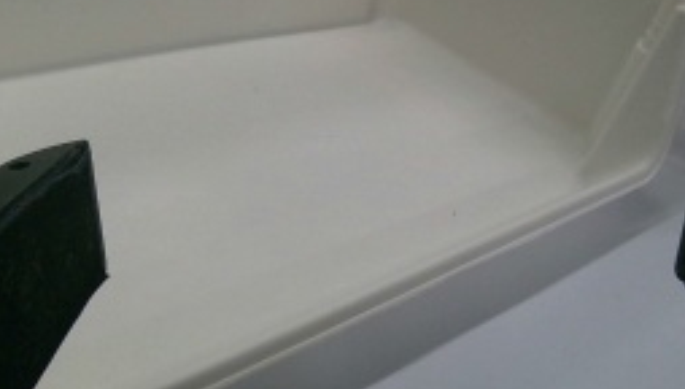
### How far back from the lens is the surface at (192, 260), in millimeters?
193 mm

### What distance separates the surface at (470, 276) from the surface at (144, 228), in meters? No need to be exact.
0.11 m

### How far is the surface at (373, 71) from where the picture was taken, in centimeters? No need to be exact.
31 cm

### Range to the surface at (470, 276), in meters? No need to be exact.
0.21 m

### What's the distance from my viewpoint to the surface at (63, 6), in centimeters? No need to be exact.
26 cm

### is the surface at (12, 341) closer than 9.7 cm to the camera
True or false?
true

